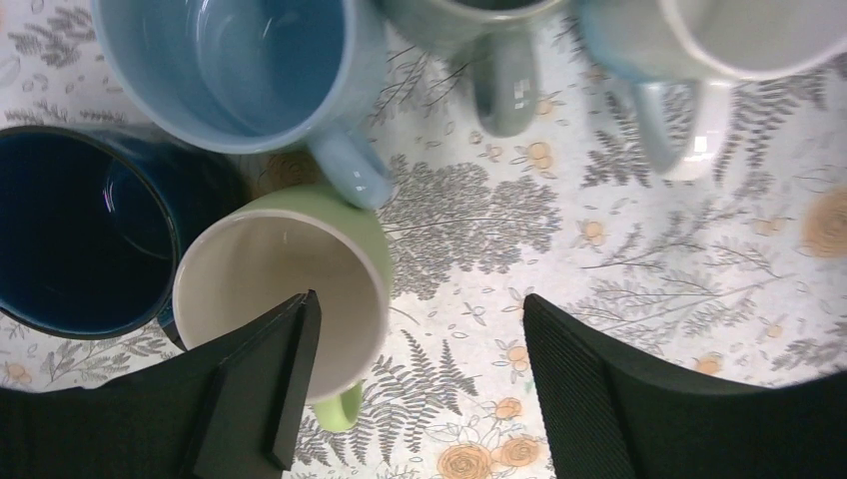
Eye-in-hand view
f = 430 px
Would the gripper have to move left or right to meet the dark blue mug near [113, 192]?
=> left
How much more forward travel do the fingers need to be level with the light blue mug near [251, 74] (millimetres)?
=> 134 millimetres
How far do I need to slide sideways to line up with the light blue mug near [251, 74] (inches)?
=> 3.6 inches to the left
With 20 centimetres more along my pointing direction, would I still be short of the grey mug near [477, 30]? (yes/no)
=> no
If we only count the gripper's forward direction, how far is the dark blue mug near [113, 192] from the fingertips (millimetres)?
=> 94 millimetres
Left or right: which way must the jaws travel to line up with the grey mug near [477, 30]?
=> right
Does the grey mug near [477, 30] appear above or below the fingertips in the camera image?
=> above
